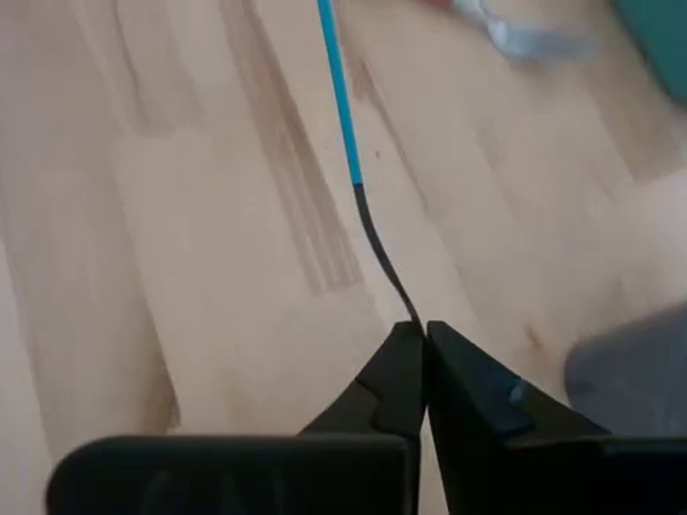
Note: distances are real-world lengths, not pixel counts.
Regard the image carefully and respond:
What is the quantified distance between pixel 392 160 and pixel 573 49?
0.16m

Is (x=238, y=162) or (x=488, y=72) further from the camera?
(x=488, y=72)

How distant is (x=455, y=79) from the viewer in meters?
0.27

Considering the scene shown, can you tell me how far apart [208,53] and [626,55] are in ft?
0.89

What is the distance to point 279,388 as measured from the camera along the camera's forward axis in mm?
195

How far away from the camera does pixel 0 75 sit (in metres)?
0.22

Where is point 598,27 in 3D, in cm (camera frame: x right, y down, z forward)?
(17.6, -15.8, 30.5)

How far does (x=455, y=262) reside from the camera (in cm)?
22.9

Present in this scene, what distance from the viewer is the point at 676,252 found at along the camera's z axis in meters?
0.25

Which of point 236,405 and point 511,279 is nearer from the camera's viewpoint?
point 236,405

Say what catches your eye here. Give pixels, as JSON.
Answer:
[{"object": "blue-handled fork", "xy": [339, 100]}]

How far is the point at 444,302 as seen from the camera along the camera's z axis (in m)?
0.22

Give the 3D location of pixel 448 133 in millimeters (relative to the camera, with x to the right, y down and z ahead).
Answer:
(59, -69, 255)

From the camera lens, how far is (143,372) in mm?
189

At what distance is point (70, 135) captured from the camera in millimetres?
218

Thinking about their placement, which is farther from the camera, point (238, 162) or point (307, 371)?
point (238, 162)

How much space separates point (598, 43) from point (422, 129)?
6.13 inches

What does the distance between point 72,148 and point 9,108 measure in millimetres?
33
